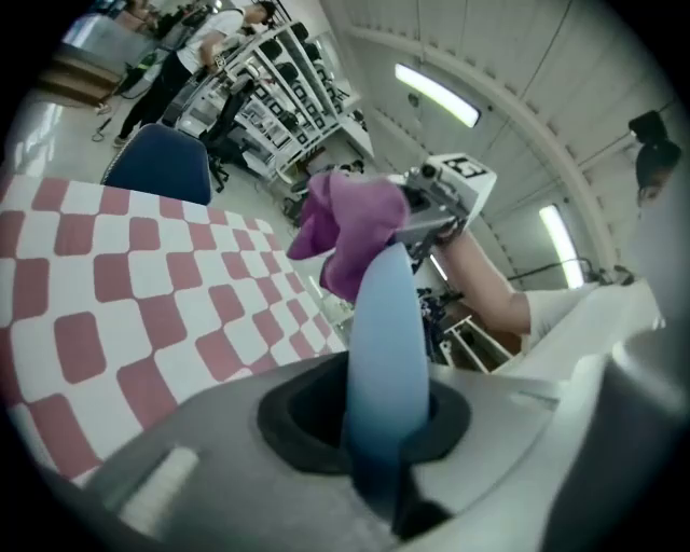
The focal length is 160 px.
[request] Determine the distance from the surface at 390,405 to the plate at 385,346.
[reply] 3.0 centimeters
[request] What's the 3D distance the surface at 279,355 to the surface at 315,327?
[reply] 18.1 centimeters
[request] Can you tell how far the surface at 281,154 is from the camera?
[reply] 278.6 centimeters
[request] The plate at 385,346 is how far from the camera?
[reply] 7.9 centimeters
